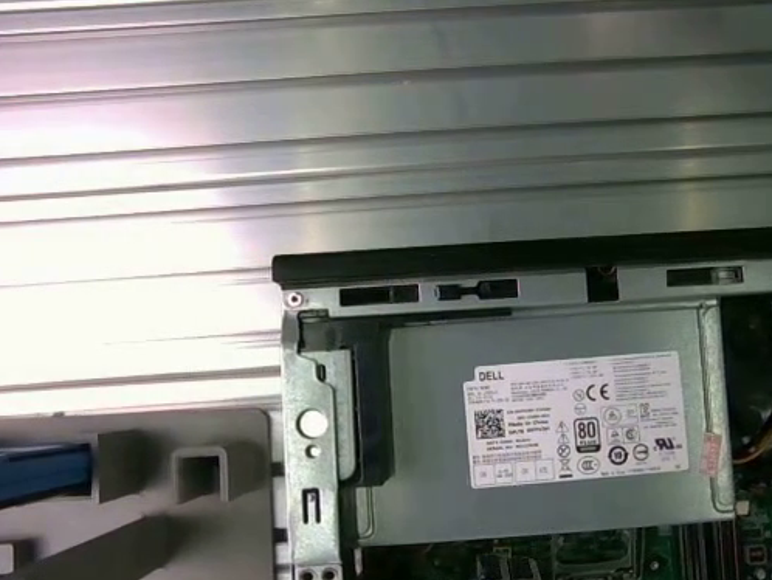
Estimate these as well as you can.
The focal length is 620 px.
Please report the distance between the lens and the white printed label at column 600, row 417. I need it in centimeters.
Measured from the camera, the white printed label at column 600, row 417 is 21.6 cm away.
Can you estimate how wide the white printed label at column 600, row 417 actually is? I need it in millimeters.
A grasp on the white printed label at column 600, row 417 requires a jaw opening of about 41 mm.
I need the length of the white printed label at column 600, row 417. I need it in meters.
Along its longest axis, the white printed label at column 600, row 417 measures 0.077 m.
